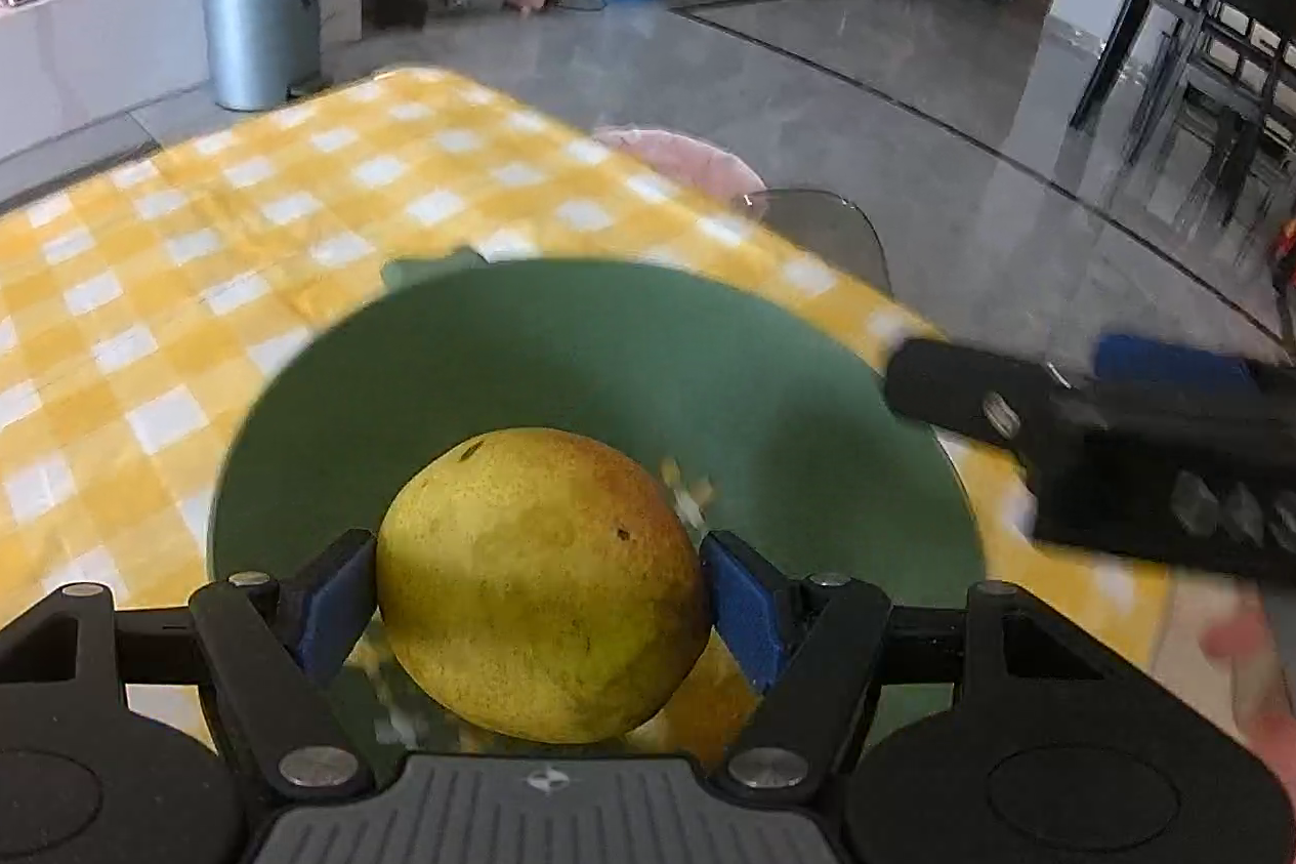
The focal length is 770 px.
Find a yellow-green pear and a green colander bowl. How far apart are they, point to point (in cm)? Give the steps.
Yellow-green pear: pixel (539, 586), depth ≈ 11.6 cm
Green colander bowl: pixel (575, 345), depth ≈ 26.2 cm
Difference in the image plane ≈ 4.2 cm
Depth difference = 26.2 - 11.6 = 14.6 cm
Total distance = √(difference in the image plane² + depth difference²) = √(4.2² + 14.6²) = 15.2 cm
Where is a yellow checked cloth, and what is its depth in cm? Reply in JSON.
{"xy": [32, 335], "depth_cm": 31.1}
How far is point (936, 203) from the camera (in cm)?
138.4
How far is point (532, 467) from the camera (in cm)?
12.6
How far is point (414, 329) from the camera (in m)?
0.233
